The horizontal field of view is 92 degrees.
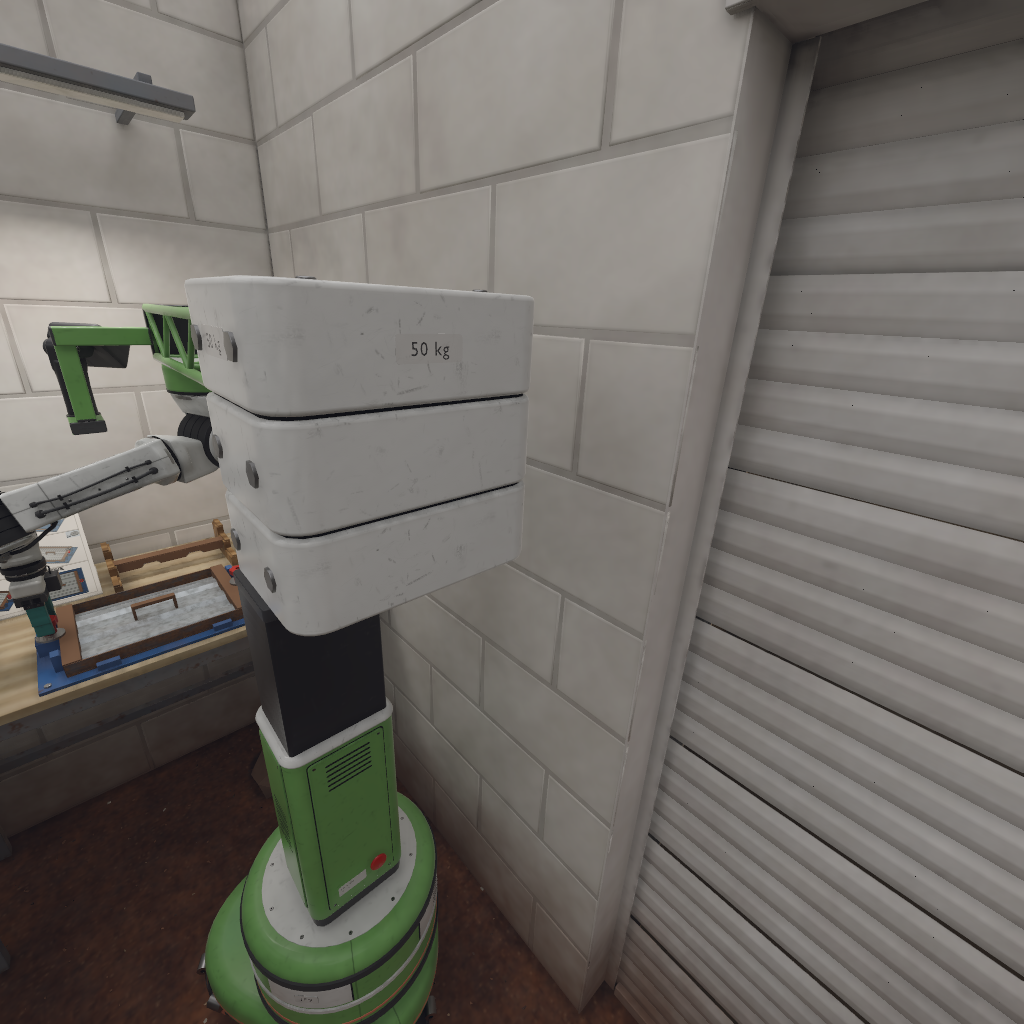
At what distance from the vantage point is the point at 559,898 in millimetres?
1153

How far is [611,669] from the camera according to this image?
851 mm

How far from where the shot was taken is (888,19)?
53.7 cm

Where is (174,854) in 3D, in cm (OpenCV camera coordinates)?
(-104.9, 106.5, 151.5)

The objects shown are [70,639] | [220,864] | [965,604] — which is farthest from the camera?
[220,864]

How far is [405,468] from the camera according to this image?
40.1 cm

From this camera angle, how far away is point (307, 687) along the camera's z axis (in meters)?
0.745

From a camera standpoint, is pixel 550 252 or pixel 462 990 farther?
pixel 462 990

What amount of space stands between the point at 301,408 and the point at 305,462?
3.8cm

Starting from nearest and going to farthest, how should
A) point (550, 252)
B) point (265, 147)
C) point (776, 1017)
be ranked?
point (550, 252)
point (776, 1017)
point (265, 147)

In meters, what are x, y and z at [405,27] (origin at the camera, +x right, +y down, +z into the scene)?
(-0.188, -0.855, 0.860)

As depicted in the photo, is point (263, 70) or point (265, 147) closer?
point (263, 70)

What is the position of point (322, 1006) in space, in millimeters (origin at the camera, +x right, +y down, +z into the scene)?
(-351, 915, 902)

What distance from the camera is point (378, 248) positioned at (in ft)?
3.554

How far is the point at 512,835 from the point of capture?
1.251 meters

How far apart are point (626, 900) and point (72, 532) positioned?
5.510ft

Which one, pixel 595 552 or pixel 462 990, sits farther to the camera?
pixel 462 990

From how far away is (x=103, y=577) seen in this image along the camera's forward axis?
1398mm

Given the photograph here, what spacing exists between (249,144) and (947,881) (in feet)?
7.274

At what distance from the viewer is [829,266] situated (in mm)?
629

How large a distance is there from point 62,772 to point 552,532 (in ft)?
6.150

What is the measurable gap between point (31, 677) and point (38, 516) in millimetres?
520

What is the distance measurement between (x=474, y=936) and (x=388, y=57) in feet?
6.811
